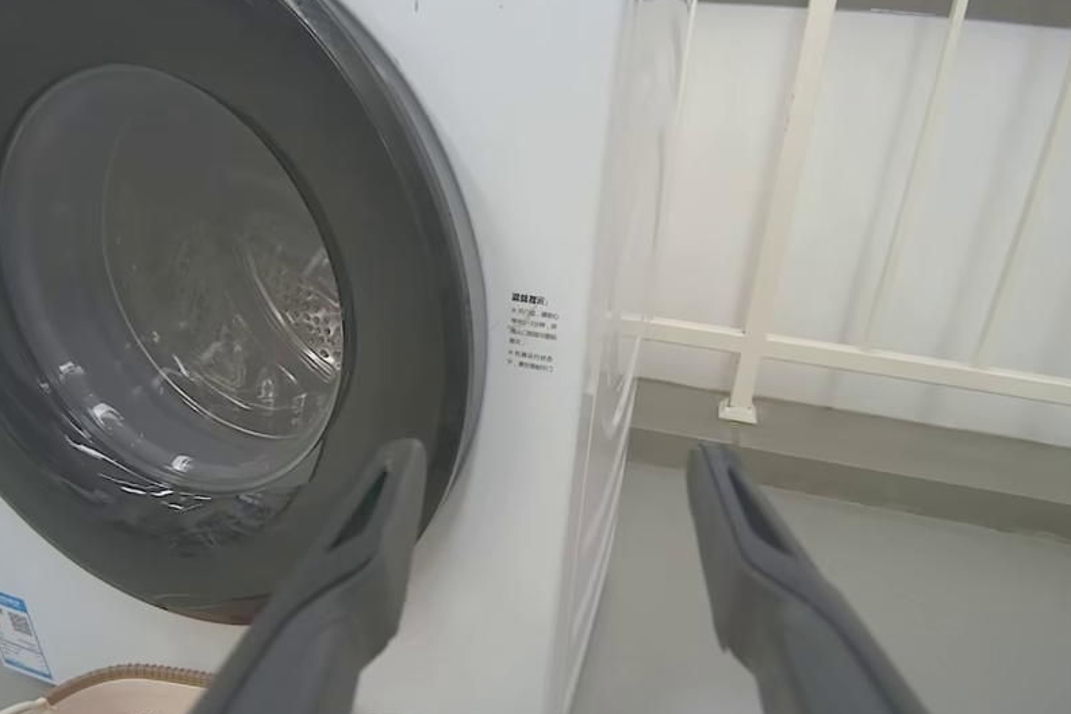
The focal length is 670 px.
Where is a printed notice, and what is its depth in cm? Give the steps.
Position in the image: (532, 334)
Edges: (528, 370), (537, 295)
Apparent size = √((537 − 528)² + (370 − 295)²) = 76 px
Actual size ≈ 4.7 cm
Depth = focal length × actual size / apparent size = 670 × 4.7 / 76 = 41.4 cm
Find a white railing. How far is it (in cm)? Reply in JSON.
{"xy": [755, 344], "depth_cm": 121.5}
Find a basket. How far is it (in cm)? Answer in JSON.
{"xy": [135, 693], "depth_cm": 54.9}
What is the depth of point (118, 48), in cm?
39.1
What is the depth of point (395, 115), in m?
0.343
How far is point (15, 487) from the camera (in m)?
0.517
